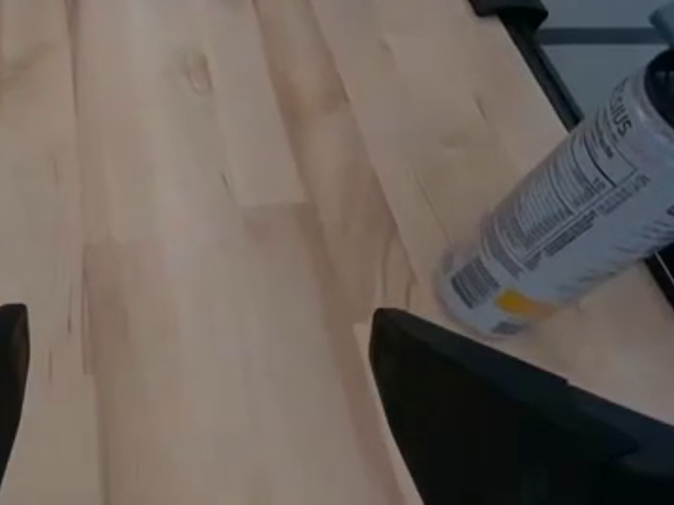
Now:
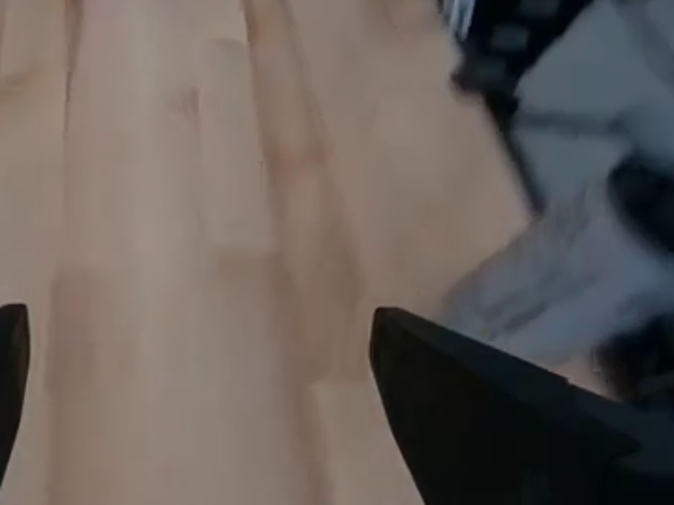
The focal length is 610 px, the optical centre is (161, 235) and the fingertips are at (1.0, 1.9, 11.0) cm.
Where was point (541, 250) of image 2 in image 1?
[579, 163]
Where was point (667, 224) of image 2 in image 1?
out of view
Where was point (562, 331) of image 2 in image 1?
[609, 244]
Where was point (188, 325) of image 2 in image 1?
[221, 289]
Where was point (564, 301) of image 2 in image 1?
[608, 213]
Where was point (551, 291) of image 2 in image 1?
[593, 205]
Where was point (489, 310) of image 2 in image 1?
[527, 233]
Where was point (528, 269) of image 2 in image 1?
[567, 185]
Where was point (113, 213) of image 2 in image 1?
[133, 185]
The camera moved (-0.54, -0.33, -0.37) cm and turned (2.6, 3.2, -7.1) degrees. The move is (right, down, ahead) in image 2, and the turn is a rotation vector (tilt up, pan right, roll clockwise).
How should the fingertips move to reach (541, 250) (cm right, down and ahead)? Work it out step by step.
In image 1: (579, 163)
Lens distortion: small
Without the rotation = (579, 163) rotated by (-2.6, -3.2, 7.1) degrees = (534, 241)
Parallax in y = 241 - 250 = -9 px, too small to triangulate
Depth ~ 25.2 cm
Right of the camera ~ 15.9 cm
Down from the camera ~ 0.6 cm
Offset = (right, down, depth) - fingertips = (15.9, 0.6, 25.2) - (1.0, 1.9, 11.0) = (14.9, -1.3, 14.2) cm
Would the fingertips close on that exact spot? no
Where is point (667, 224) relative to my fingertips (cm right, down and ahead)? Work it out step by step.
In image 1: out of view, so can't triangulate
Depth ~ 22.4 cm
Right of the camera ~ 18.9 cm
Down from the camera ~ -0.4 cm
Offset = (right, down, depth) - fingertips = (18.9, -0.4, 22.4) - (1.0, 1.9, 11.0) = (17.9, -2.3, 11.4) cm
Would the fingertips close on that exact spot? no
